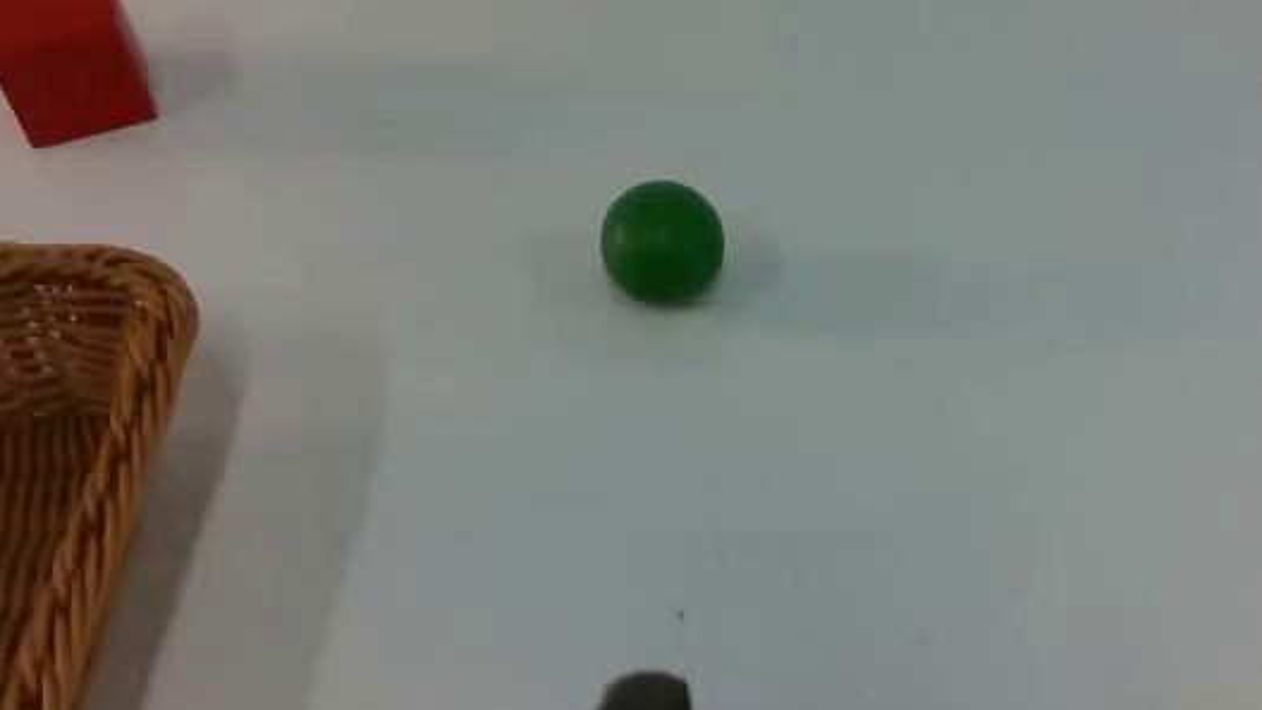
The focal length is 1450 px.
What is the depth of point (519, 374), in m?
0.506
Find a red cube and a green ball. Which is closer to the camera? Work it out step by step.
Red cube: at (68, 51), depth ≈ 55.8 cm
Green ball: at (663, 240), depth ≈ 50.1 cm
Compare the depths: 50.1 < 55.8
Closer to the camera: green ball
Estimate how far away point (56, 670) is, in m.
0.369
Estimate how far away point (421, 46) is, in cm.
62.6
